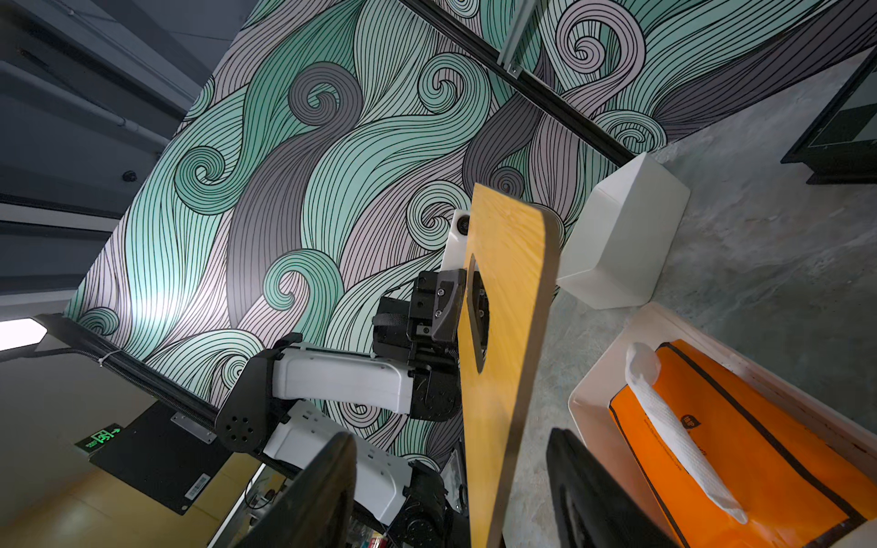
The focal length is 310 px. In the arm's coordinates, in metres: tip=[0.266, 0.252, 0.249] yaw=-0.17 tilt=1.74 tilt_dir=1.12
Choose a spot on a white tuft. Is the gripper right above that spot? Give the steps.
White tuft: at (664, 408)
Spot straight below the gripper: (491, 472)
Offset right in the picture: about 0.034 m
Offset up in the picture: about 0.106 m
Picture right, in the arm's axes = (cos(yaw), sin(yaw)) = (cos(-0.17), sin(-0.17)) = (0.986, -0.169)
Picture up, in the arm's axes = (-sin(yaw), cos(yaw)) = (0.169, 0.986)
Move = offset right * picture right + offset up * picture up = 0.034 * (0.986, -0.169) + 0.106 * (0.169, 0.986) = (0.051, 0.099) m
Goal = tip + move = (0.266, 0.252) + (0.051, 0.099) = (0.317, 0.351) m
Distance to move = sqrt(0.051^2 + 0.099^2) = 0.111 m
Lined up (within 0.02 m)? 0.111 >= 0.02, so no
